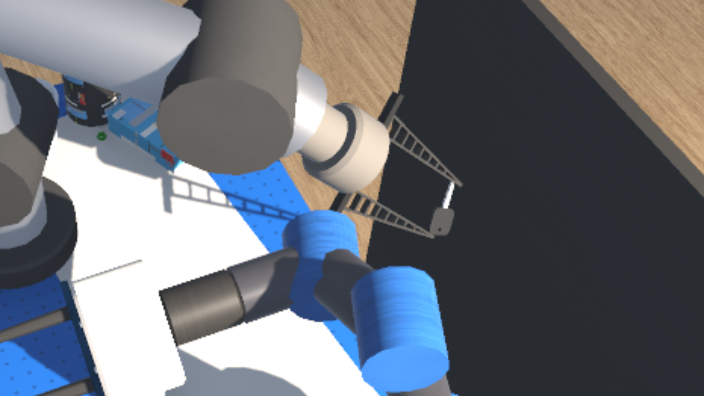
What is the distance between the camera and point (x=109, y=71)? Answer: Seen from the camera, point (x=109, y=71) lies at a depth of 82.6 centimeters.
What is the distance between the camera and point (x=199, y=12)? Answer: Seen from the camera, point (x=199, y=12) lies at a depth of 84.3 centimeters.
What is the distance between the camera and point (x=88, y=95)? Answer: Seen from the camera, point (x=88, y=95) lies at a depth of 118.8 centimeters.
What is the distance between the camera and point (x=132, y=108)? Answer: Seen from the camera, point (x=132, y=108) lies at a depth of 122.0 centimeters.
What is the distance between the camera and point (x=333, y=163)? Answer: Seen from the camera, point (x=333, y=163) lies at a depth of 92.0 centimeters.
What is the distance between the camera and point (x=246, y=56)? Answer: Seen from the camera, point (x=246, y=56) lies at a depth of 80.2 centimeters.
I want to know how far point (x=335, y=82) is from the camera. Answer: In camera coordinates, point (x=335, y=82) has a depth of 249.0 centimeters.
Length of the straight line joining point (x=246, y=56) and point (x=132, y=108)? Answer: Point (x=246, y=56) and point (x=132, y=108) are 45.3 centimeters apart.
